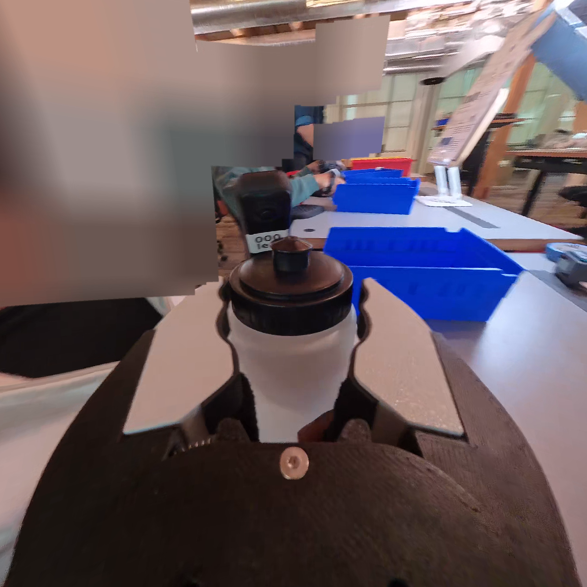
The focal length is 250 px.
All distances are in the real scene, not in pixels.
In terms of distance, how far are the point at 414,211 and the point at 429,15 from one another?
607.5 cm

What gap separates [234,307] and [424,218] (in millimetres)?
898

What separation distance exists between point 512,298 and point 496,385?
25.2 cm

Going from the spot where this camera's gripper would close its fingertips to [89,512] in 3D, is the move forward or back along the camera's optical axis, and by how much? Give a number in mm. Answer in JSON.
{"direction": "back", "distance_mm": 99}

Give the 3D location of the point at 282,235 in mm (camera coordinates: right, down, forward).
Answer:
(-11, -55, 231)

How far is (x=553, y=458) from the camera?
0.23 metres

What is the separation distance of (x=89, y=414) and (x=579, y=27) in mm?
926

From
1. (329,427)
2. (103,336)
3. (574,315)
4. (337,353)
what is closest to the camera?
(337,353)

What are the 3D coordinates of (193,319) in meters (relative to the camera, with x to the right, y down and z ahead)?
(-0.038, 0.010, 0.093)

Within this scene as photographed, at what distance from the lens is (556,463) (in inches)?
8.98

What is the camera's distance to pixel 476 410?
0.07 m

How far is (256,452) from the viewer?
2.03 inches

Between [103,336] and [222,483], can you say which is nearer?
[222,483]

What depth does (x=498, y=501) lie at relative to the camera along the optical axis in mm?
49

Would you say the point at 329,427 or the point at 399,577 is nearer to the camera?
the point at 399,577

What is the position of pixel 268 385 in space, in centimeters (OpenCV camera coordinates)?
(-1.3, 4.7, 12.6)

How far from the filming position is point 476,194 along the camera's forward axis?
4.17 m

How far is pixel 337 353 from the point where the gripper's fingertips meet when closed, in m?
0.05

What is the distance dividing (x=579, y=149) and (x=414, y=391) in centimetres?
327.8

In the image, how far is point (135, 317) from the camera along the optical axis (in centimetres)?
25.9

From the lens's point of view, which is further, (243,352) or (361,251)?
(361,251)

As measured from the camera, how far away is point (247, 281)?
0.388ft

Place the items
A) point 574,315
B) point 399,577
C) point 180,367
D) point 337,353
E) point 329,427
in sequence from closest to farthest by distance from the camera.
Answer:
point 399,577 → point 180,367 → point 337,353 → point 329,427 → point 574,315

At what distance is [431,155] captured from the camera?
1062 mm

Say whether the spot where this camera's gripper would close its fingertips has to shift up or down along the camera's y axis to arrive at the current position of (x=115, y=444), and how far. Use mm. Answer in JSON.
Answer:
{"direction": "down", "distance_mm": 43}

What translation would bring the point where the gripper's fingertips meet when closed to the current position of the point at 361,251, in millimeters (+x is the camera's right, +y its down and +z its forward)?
(157, -86, 413)

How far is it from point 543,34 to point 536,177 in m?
2.54
